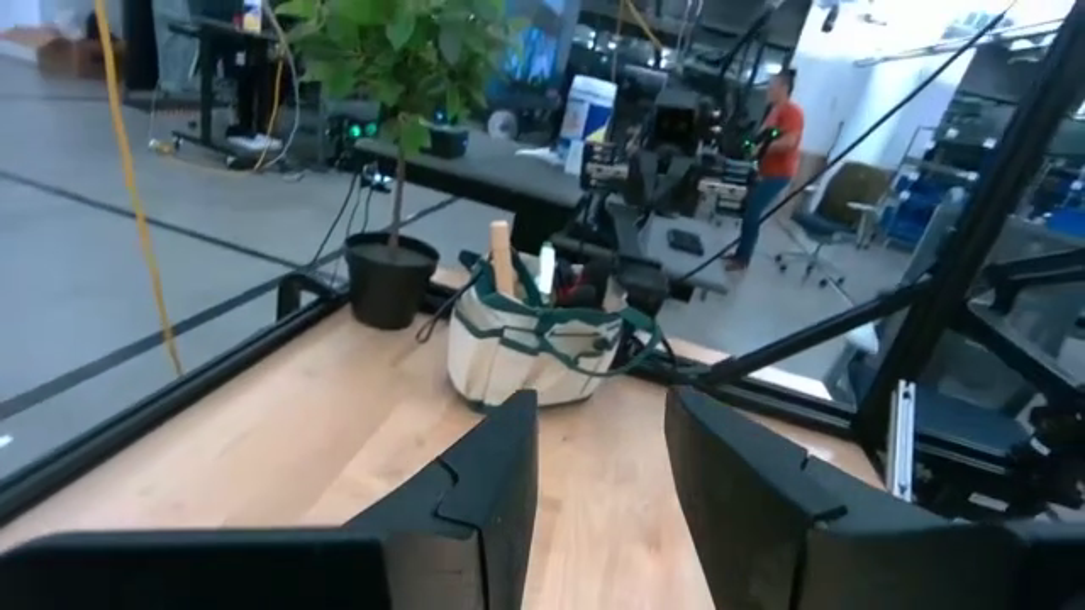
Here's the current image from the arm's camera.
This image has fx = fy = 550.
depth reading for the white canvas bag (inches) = 21
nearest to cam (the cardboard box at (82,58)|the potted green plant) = potted green plant
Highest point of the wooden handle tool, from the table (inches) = 8
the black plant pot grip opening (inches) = 4
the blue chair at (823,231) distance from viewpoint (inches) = 206
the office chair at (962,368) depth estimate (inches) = 70
